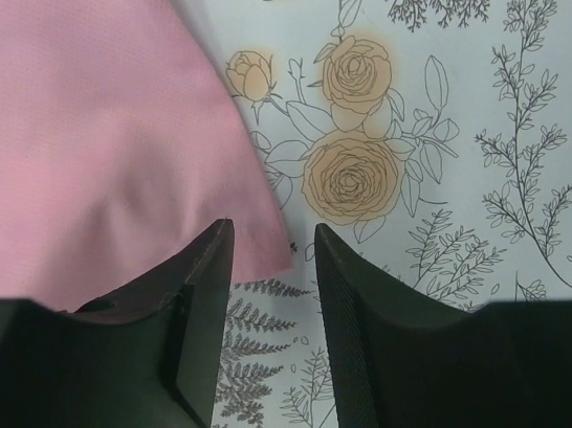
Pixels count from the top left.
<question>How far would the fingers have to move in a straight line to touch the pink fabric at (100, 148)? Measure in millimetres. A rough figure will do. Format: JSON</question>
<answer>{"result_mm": 72}</answer>
